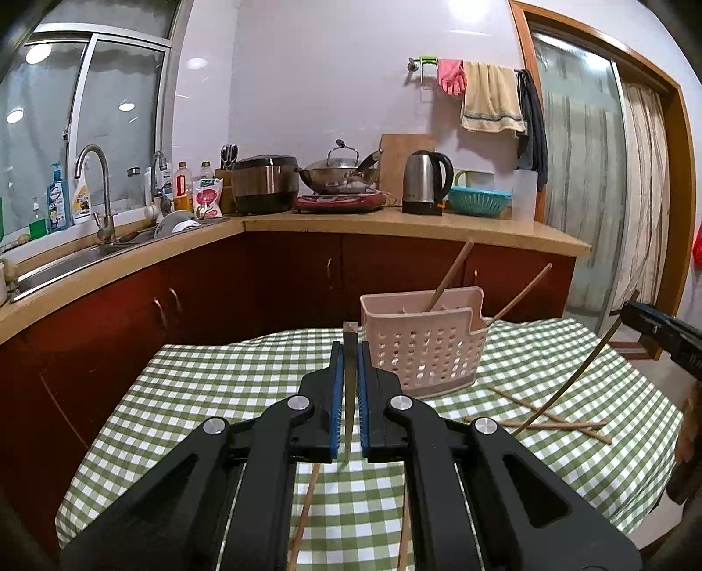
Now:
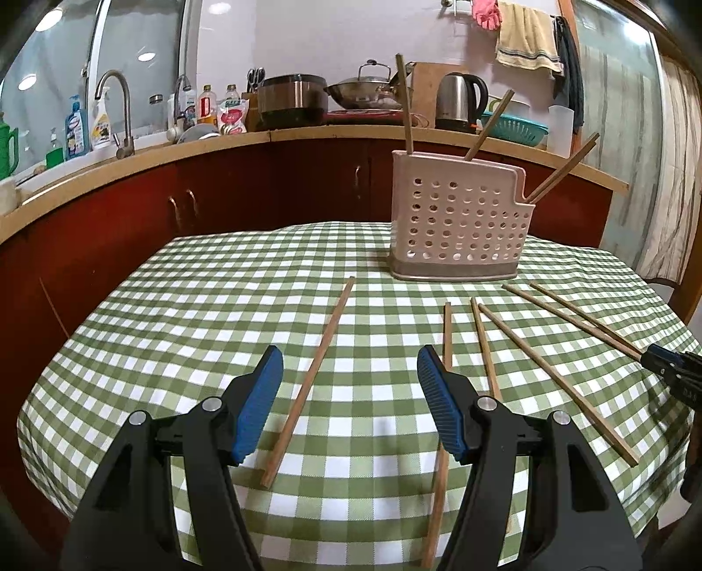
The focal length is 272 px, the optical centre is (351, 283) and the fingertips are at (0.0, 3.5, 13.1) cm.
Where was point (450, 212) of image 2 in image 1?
[411, 353]
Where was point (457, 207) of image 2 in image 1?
[417, 349]
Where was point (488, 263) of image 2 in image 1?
[447, 381]
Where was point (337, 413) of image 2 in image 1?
[331, 547]
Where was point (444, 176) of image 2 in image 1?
[405, 328]
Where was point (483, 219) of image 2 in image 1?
[441, 353]
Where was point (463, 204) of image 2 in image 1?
[423, 345]
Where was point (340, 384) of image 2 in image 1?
[331, 524]
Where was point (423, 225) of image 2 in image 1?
[388, 365]
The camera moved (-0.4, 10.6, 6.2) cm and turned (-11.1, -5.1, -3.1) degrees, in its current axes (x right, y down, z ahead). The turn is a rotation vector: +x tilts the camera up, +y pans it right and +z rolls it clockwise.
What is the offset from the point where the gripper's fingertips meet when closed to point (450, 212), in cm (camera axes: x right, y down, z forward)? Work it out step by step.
In image 1: (411, 353)
Lens distortion: too large to triangulate
Depth ≈ 27.4 cm
Right of the camera ≈ 10.8 cm
Down from the camera ≈ -7.7 cm
From the fingertips = (right, down, depth) - fingertips = (10.8, -7.7, 27.4) - (0.0, 3.5, 13.1) = (10.8, -11.2, 14.3) cm
Between the fingers? no
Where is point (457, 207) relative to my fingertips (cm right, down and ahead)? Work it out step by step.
In image 1: (417, 349)
Lens distortion: too large to triangulate
Depth ≈ 27.0 cm
Right of the camera ≈ 11.5 cm
Down from the camera ≈ -8.3 cm
From the fingertips = (right, down, depth) - fingertips = (11.5, -8.3, 27.0) - (0.0, 3.5, 13.1) = (11.5, -11.8, 13.9) cm
Between the fingers? no
